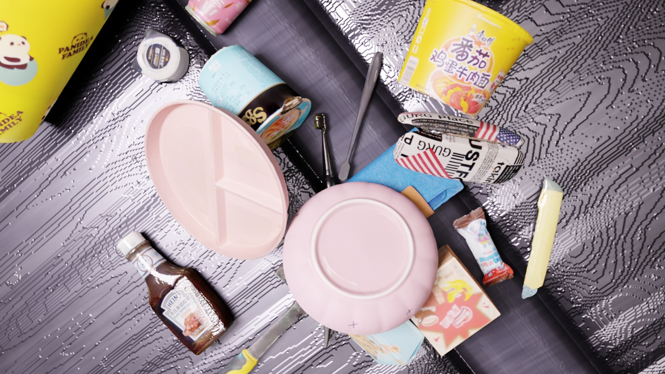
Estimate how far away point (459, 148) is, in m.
0.566
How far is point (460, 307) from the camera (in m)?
0.588
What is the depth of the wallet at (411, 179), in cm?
64.0
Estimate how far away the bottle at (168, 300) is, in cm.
68.5
